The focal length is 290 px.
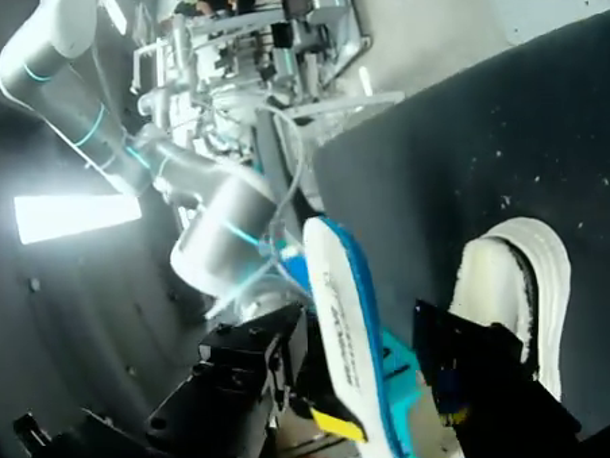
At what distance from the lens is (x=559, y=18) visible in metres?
0.36

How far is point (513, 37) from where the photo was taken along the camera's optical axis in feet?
1.78

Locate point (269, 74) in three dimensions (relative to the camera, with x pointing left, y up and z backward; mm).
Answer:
(473, 1729, -2920)

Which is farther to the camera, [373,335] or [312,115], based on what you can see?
[312,115]

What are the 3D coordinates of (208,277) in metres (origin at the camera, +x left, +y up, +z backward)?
(0.130, -0.065, -0.363)

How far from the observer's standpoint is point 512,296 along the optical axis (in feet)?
0.45

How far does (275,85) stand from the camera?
301.8 cm

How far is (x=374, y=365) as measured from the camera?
108 mm

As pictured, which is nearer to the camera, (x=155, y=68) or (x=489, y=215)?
(x=489, y=215)

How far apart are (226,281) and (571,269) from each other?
375 mm

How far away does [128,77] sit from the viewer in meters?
3.14

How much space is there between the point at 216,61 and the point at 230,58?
0.19 m

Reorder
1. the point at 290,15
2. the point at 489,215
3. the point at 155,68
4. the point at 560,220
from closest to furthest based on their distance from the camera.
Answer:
the point at 560,220
the point at 489,215
the point at 290,15
the point at 155,68

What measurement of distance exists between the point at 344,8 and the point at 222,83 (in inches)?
91.33

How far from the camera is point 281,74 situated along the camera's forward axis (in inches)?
108.62

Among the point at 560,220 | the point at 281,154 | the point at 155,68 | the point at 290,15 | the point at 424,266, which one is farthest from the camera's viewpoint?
the point at 155,68

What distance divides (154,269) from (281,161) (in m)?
3.65

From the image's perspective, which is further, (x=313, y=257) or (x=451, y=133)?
(x=451, y=133)

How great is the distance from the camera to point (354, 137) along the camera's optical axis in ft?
1.37

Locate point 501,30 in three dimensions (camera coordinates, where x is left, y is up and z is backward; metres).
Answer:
(-0.638, 0.678, -0.621)

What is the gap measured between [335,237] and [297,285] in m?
0.28

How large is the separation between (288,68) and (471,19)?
7.766 ft

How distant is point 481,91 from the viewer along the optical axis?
0.535 feet
